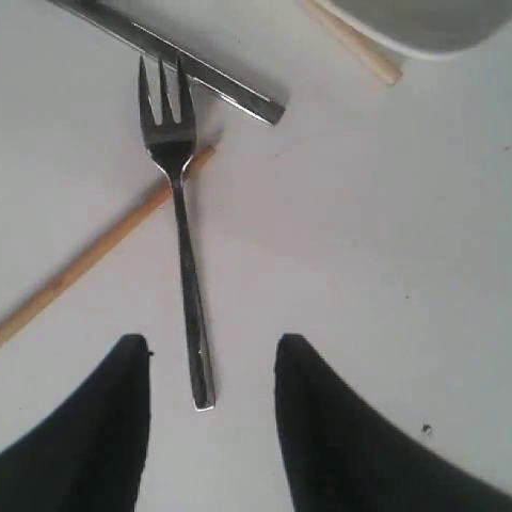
In this photo, is the chopstick at pixel 94,253 on the left or the right side of the gripper?
left
Does the steel fork at pixel 170,139 lie more than 0.69 inches from the gripper's line of approach?
yes
To bring the steel fork at pixel 170,139 over to the chopstick at pixel 94,253, does the robot need to move it down or up in the image?
down
